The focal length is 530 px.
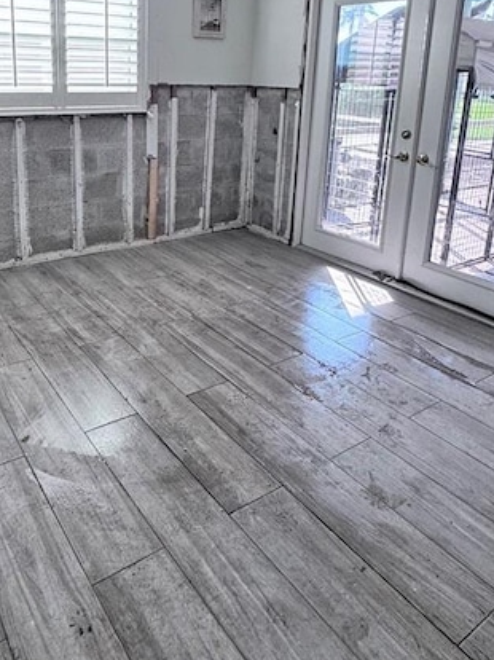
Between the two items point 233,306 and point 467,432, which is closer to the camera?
point 467,432

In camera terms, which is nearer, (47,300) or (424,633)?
(424,633)

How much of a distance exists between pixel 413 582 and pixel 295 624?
0.39 m

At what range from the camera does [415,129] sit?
3.34 m

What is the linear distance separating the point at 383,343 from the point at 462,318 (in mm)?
690

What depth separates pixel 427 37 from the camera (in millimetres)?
3095

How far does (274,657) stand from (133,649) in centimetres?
36

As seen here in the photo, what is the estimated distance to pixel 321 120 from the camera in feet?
13.0

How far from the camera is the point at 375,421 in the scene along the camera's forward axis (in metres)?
2.48

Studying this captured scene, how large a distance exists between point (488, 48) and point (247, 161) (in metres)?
2.14

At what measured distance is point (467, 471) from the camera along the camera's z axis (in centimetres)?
228

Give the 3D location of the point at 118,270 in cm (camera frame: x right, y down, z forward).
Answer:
(-93, -46, 376)

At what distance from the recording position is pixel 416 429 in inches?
96.8

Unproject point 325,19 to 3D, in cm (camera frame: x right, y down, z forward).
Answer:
(60, -231, 364)

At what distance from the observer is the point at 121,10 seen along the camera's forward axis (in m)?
3.34

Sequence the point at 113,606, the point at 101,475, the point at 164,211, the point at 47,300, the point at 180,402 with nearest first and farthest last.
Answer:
the point at 113,606, the point at 101,475, the point at 180,402, the point at 47,300, the point at 164,211

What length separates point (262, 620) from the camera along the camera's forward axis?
1.68 meters

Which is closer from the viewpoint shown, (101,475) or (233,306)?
(101,475)

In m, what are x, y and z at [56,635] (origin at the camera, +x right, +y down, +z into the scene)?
(-0.51, 0.75, 1.56)

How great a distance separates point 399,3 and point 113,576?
3.46m

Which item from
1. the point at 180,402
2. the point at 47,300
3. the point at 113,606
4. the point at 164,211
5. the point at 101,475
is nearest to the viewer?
the point at 113,606

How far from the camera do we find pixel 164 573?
5.74ft

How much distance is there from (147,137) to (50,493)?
282 cm
